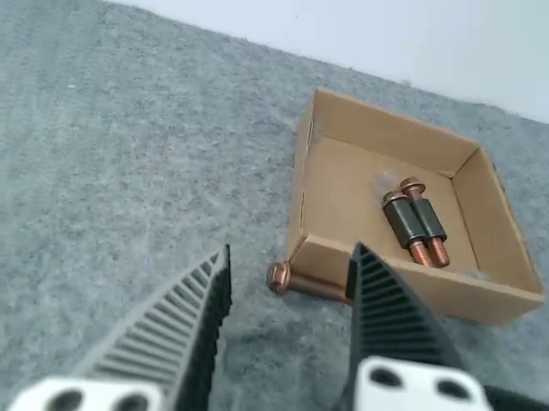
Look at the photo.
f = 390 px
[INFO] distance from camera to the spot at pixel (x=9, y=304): 182 mm.
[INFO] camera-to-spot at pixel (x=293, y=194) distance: 271 mm.
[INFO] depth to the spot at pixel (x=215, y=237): 239 mm.
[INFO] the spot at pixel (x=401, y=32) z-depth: 427 mm.
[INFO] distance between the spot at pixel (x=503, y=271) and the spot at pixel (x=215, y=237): 194 mm.
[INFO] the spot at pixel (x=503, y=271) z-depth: 262 mm.
